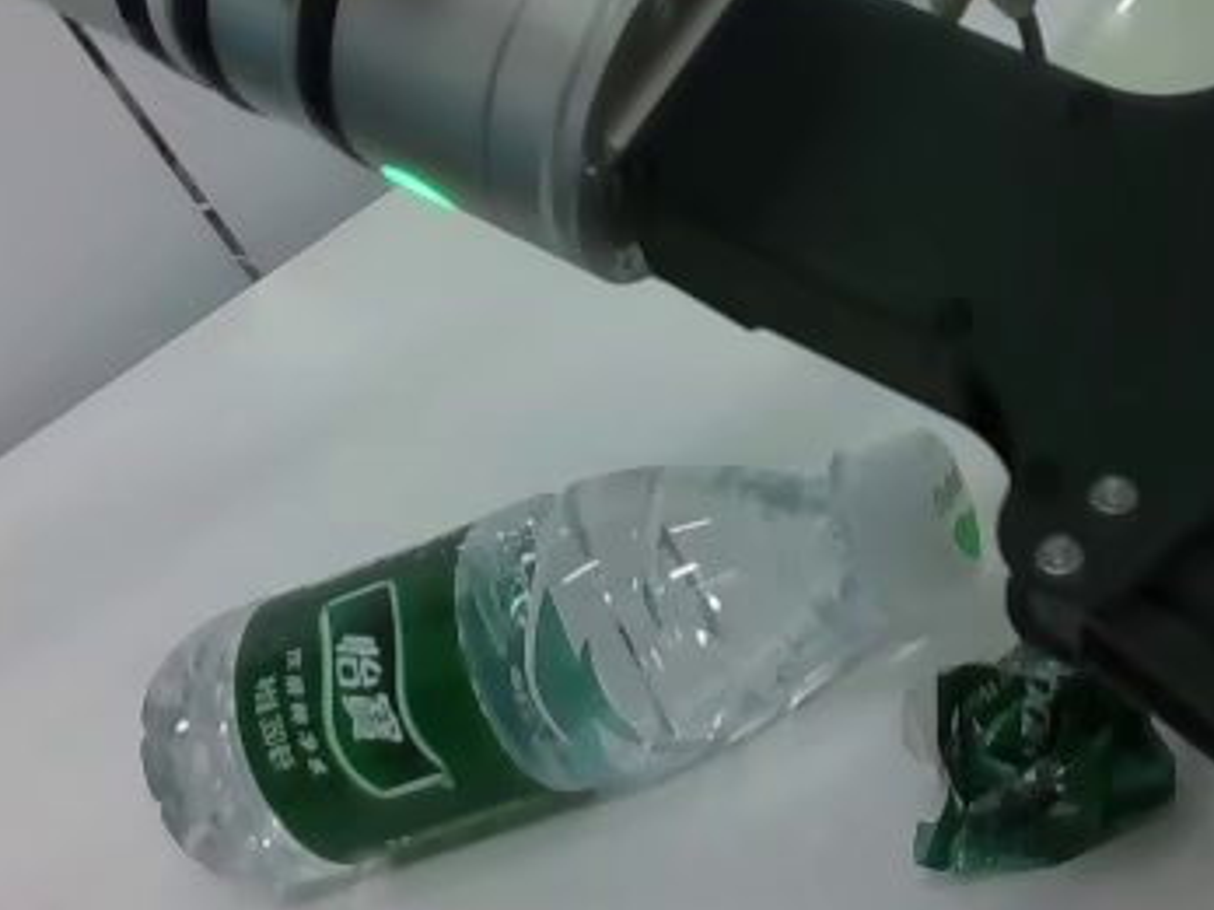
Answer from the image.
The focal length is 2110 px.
Query: What's your best estimate of how long the bottle is (meters)? Round it.
Result: 0.18
Query: Would you say the bottle is wider than 0.03 m?
Result: yes
Query: I want to know how far the bottle is from the camera. Report lengths in meters. Round it.
Result: 0.41
